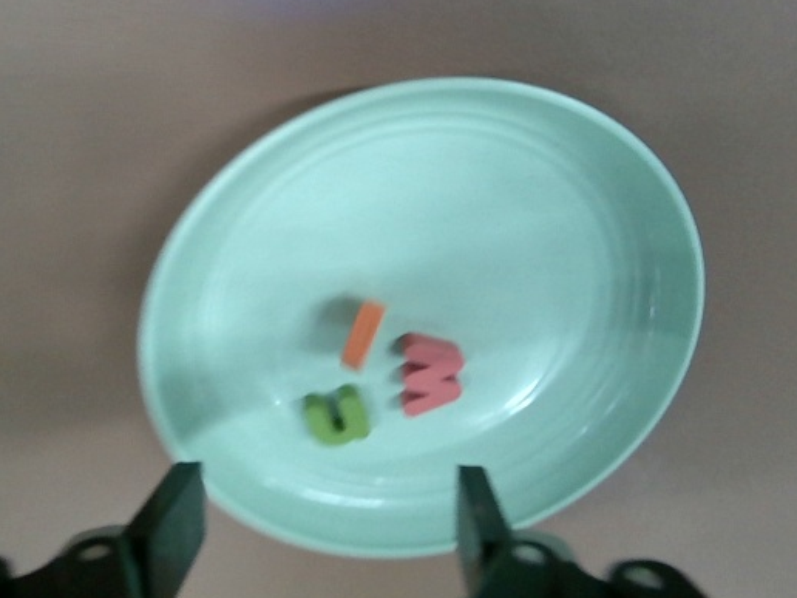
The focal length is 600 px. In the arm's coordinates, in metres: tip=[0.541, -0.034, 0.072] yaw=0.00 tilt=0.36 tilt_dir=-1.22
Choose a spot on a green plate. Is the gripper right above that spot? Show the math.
Green plate: pixel (617, 226)
Spot straight below the gripper: (318, 351)
Error right in the image ≈ 0.109 m
Error up in the image ≈ 0.047 m
Image right, in the arm's axes = (cos(yaw), sin(yaw)) = (cos(0.00), sin(0.00)) = (1.000, 0.000)
Image up, in the arm's axes = (-sin(yaw), cos(yaw)) = (0.000, 1.000)
Move = error right × image right + error up × image up = 0.109 × (1.000, 0.000) + 0.047 × (0.000, 1.000) = (0.109, 0.047) m
New position = tip + move = (0.541, -0.034) + (0.109, 0.047) = (0.650, 0.013) m
Distance to move = √(0.109² + 0.047²) = 0.119 m
Lined up (within 0.02 m)? 0.119 ≥ 0.02, so no
